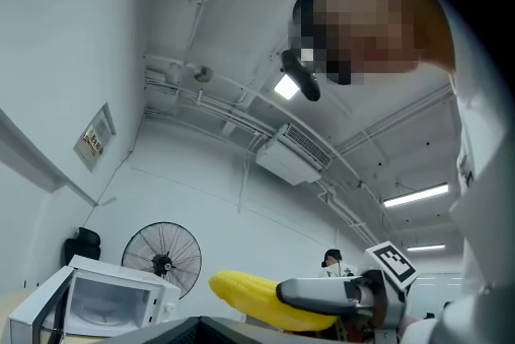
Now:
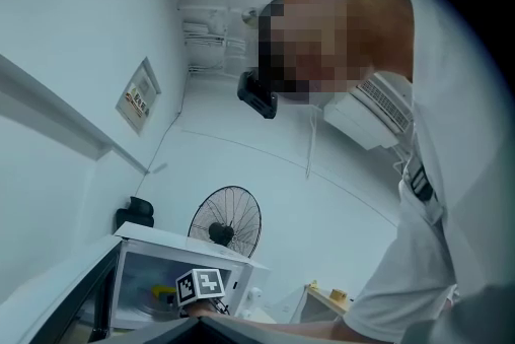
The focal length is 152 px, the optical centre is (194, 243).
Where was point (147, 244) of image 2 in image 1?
[91, 272]
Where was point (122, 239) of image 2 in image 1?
[73, 269]
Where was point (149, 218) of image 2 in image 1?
[96, 248]
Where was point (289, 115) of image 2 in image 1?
[226, 158]
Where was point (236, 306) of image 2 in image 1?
[156, 317]
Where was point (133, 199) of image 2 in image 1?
[81, 229]
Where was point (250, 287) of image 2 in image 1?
[165, 303]
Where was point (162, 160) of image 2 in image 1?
[111, 194]
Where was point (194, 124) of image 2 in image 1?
[142, 163]
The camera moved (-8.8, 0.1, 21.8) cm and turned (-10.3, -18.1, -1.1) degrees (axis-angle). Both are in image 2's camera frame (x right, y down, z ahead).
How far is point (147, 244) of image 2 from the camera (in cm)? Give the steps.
Match in image 1: (91, 272)
Lens distortion: too large to triangulate
Depth ≈ 31.6 cm
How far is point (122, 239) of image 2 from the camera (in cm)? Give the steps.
Match in image 1: (73, 269)
Lens distortion: too large to triangulate
Depth ≈ 28.1 cm
